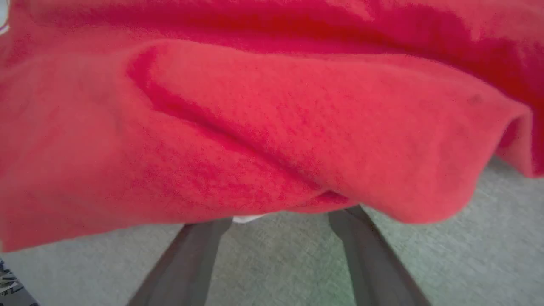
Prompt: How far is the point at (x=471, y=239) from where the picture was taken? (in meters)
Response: 0.086 meters

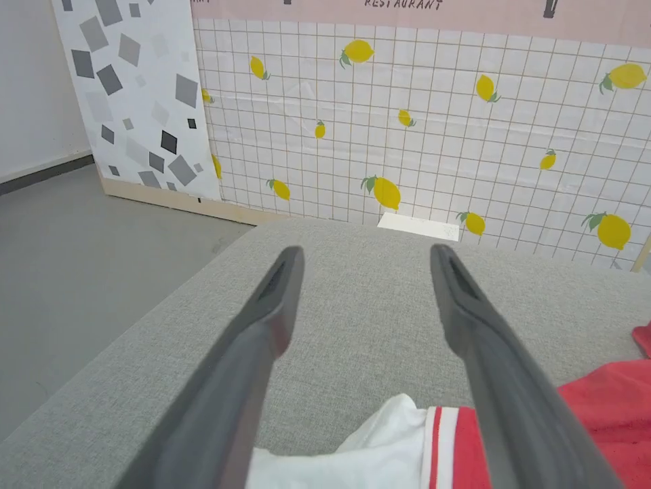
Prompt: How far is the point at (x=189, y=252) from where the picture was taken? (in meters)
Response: 1.082 meters

